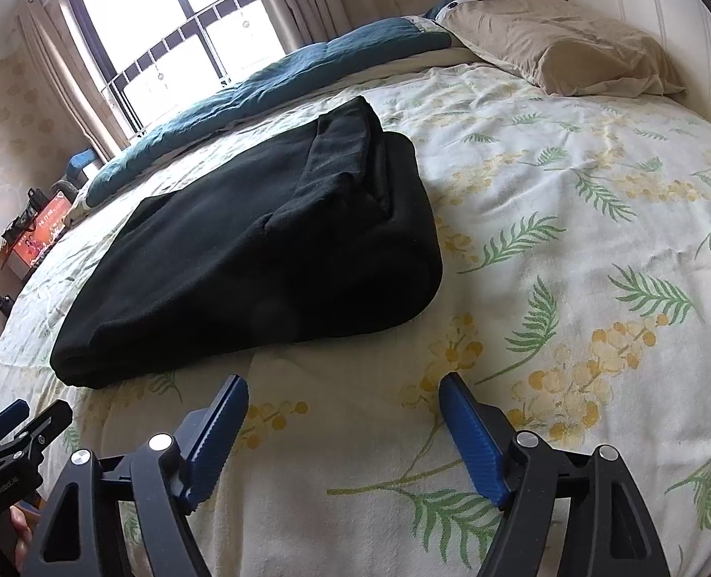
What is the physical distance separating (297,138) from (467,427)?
23.0cm

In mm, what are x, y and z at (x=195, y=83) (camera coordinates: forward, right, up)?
(1339, -914, 1205)

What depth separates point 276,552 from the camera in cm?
8.8

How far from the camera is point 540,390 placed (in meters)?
0.10

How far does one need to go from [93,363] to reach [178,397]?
2.96 inches

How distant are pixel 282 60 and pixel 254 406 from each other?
0.93m

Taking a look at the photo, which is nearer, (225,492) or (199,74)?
(225,492)

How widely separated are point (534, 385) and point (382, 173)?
123 millimetres

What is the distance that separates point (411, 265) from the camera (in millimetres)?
127

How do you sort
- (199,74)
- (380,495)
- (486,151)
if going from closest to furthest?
(380,495), (486,151), (199,74)

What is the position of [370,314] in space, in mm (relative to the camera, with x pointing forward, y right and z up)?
(140, 7, -12)

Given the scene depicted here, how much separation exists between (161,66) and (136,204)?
1.43 meters

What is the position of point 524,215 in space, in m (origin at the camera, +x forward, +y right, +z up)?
(0.168, 0.104, 0.046)

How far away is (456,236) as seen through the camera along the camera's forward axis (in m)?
0.17

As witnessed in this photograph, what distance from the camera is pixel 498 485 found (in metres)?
0.06

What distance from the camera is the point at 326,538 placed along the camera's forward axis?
0.293ft

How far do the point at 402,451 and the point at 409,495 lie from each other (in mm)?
18

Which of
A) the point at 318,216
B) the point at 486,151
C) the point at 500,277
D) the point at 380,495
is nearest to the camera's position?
the point at 380,495

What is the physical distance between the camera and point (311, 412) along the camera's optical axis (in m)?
0.13

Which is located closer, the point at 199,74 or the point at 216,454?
the point at 216,454

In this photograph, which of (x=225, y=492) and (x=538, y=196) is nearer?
(x=225, y=492)

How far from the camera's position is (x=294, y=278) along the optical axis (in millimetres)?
135

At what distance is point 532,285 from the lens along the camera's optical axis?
0.14 m
